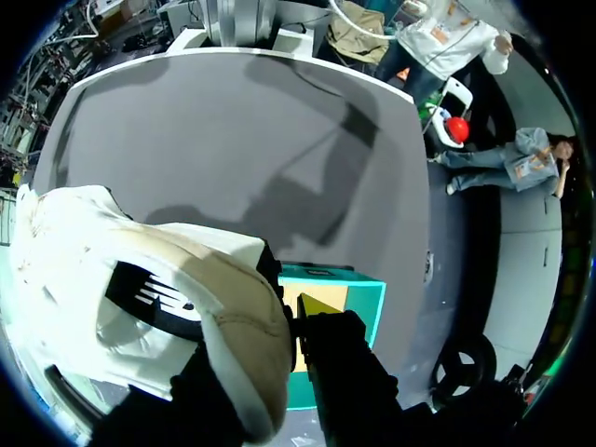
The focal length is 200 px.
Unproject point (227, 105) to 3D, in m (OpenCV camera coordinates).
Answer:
(-0.168, -0.306, 0.429)

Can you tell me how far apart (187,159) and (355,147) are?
42.7cm

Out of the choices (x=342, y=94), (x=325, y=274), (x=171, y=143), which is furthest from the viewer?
(x=342, y=94)

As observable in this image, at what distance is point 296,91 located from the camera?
1.530ft

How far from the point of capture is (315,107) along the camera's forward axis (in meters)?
0.472

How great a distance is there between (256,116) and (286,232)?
0.298 metres

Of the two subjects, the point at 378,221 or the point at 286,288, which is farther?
the point at 378,221

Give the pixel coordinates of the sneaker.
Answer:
(141, 290)

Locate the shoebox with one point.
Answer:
(358, 290)

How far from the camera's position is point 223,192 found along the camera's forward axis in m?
0.415

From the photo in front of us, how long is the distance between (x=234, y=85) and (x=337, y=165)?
14.46 inches

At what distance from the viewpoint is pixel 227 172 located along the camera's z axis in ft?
1.375

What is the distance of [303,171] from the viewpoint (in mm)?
451

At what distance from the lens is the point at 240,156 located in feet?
1.400

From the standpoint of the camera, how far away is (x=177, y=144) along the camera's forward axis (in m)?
0.400

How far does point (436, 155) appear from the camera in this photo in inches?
60.84

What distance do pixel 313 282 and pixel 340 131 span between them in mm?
396

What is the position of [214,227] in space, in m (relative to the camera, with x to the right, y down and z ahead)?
(-0.168, 0.010, 0.405)

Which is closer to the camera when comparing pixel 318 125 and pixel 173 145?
pixel 173 145
